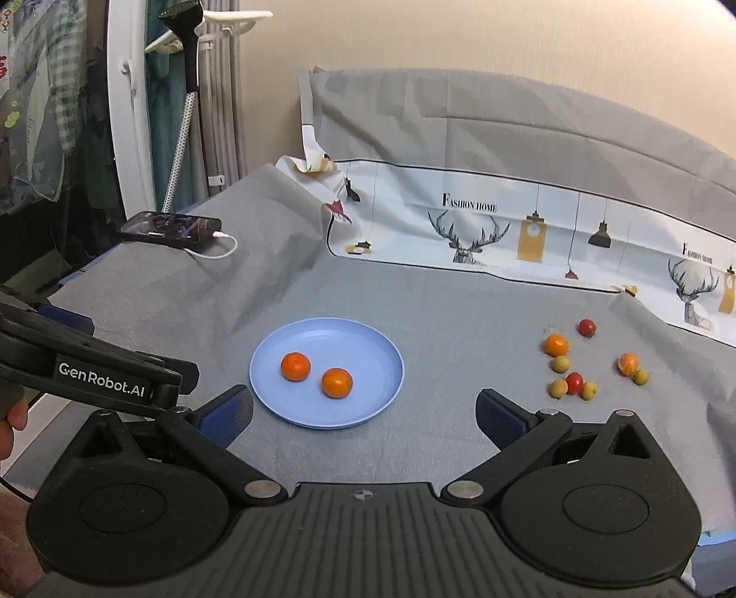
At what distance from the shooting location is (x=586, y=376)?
0.45 meters

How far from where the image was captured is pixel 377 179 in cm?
75.9

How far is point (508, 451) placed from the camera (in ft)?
0.23

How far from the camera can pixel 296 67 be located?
0.86 metres

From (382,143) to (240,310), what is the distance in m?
0.51

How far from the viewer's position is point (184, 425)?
3.10 inches

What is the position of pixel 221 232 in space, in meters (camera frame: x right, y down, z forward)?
(-0.216, -0.114, 0.476)

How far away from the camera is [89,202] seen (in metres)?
1.41

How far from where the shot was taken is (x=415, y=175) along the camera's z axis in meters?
0.73

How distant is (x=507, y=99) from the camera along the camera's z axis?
610 mm

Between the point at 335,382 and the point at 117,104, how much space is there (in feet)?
3.75

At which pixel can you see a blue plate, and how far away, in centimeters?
(368, 340), 49.3 centimeters

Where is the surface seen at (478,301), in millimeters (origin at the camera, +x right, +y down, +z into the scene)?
(206, -13, 608)

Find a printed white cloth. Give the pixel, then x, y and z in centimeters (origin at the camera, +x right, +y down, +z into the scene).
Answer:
(506,230), at (31.8, -17.8, 72.3)

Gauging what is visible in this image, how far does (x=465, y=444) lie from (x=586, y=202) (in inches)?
23.48

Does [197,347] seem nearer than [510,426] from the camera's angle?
No

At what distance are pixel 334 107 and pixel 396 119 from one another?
161mm

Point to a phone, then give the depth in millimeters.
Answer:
(172, 227), 429 millimeters

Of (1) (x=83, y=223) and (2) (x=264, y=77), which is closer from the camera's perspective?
(2) (x=264, y=77)

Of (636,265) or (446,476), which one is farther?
(636,265)
